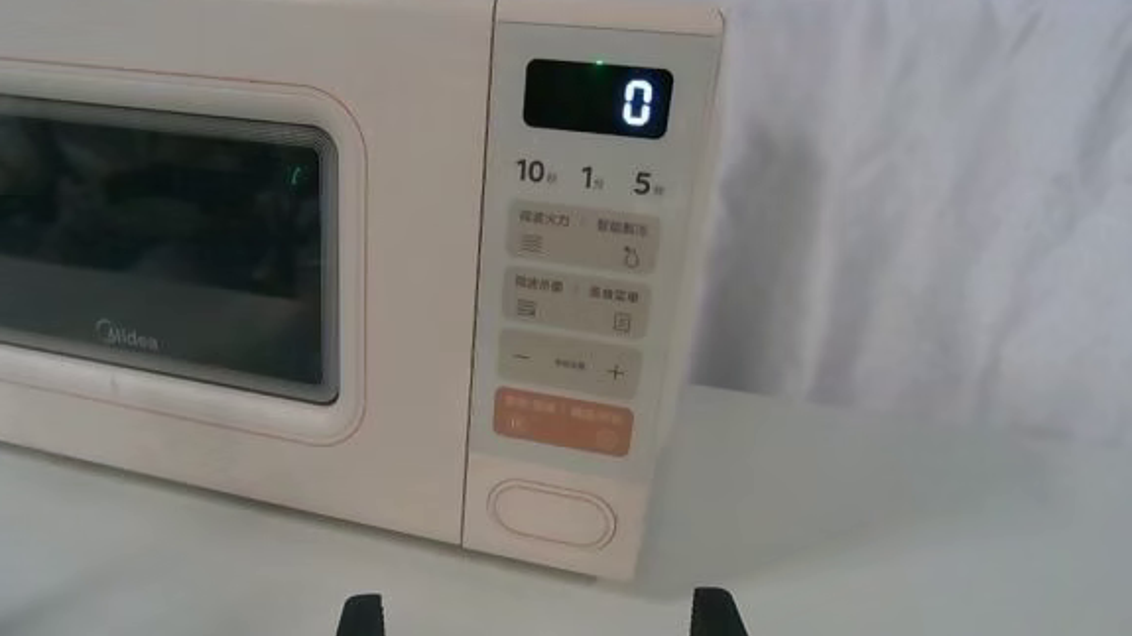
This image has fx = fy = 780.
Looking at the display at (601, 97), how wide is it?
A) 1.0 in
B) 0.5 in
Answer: A
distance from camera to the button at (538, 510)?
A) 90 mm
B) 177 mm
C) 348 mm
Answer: C
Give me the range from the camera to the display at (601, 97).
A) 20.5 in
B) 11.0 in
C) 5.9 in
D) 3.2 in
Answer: B
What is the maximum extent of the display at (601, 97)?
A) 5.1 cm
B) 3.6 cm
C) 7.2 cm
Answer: A
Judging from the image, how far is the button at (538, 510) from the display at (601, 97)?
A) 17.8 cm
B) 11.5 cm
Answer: A
